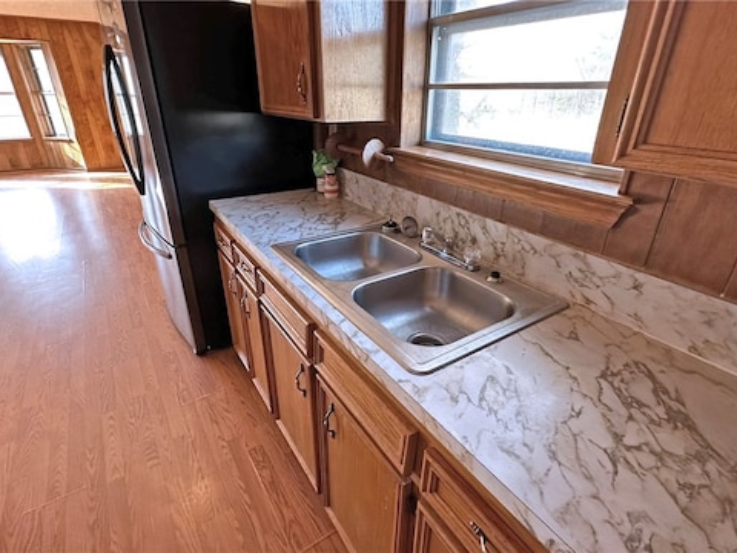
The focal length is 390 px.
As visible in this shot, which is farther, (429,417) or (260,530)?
(260,530)

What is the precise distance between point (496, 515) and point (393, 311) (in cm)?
68

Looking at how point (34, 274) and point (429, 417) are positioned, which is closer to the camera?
point (429, 417)

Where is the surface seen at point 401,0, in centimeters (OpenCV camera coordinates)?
(12, -96, 136)

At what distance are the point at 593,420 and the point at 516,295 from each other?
441 mm

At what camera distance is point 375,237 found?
1.53 m

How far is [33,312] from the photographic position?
8.76ft

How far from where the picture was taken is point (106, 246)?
148 inches

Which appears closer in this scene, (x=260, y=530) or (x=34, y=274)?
(x=260, y=530)

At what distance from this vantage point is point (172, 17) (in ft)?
5.14

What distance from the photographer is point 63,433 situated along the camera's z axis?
173 cm

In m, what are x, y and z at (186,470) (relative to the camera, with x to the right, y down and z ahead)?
(-0.72, 0.78, 1.57)

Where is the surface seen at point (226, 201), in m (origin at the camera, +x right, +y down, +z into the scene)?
(-0.68, -0.36, 1.89)

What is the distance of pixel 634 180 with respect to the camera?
0.85 metres

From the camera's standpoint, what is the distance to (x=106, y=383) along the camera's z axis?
203cm

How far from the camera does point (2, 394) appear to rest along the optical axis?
1957 millimetres

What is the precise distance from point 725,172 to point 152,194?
6.97ft

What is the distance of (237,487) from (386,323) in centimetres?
93

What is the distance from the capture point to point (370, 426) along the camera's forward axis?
879 millimetres

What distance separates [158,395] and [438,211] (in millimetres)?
1626

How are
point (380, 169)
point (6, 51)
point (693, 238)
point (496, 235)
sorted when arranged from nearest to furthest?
point (693, 238), point (496, 235), point (380, 169), point (6, 51)

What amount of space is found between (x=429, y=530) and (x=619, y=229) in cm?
78

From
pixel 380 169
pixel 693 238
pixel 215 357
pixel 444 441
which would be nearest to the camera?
pixel 444 441
